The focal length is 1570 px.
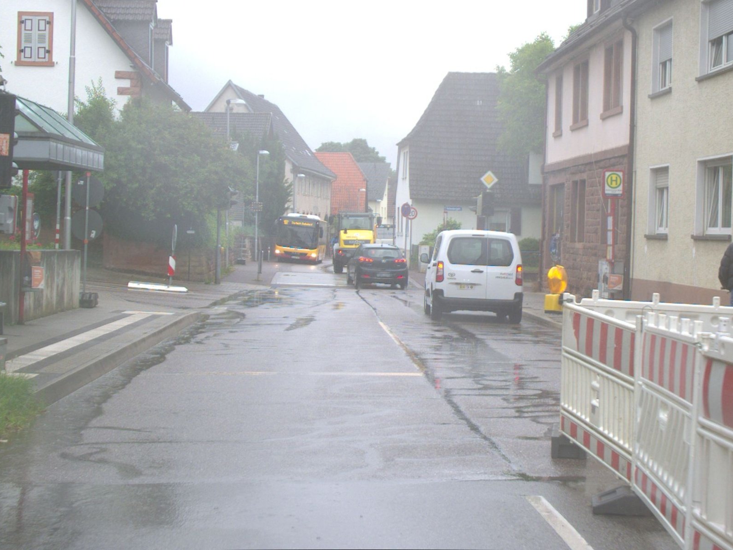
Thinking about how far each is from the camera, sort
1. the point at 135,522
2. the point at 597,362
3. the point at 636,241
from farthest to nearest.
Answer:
the point at 636,241
the point at 597,362
the point at 135,522

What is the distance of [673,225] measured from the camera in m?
32.6

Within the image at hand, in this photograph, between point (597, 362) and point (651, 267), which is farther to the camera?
point (651, 267)

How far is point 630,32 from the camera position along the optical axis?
120ft

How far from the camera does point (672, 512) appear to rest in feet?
25.7

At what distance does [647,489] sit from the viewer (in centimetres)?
885

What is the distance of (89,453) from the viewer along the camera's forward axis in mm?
11479

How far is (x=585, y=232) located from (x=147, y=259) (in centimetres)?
1356

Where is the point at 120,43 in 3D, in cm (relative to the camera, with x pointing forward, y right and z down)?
(4861, -764, -713)

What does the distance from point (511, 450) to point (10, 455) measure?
391 centimetres

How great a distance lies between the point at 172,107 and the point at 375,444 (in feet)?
116

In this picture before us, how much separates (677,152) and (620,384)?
22311mm

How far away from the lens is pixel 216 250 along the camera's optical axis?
47.6 metres

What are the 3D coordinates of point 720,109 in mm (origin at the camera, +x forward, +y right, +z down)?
(28149, 6336, -2936)

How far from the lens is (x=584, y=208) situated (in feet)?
138

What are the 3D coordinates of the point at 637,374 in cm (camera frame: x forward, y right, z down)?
(915, 158, 57)

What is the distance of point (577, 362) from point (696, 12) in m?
20.5

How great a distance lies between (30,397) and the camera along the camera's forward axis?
1350cm

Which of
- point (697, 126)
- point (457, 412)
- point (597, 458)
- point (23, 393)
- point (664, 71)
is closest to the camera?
point (597, 458)

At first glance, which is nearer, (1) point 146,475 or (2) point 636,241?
(1) point 146,475

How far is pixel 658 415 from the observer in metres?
8.67

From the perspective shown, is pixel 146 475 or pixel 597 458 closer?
pixel 146 475

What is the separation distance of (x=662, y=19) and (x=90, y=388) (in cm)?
2042
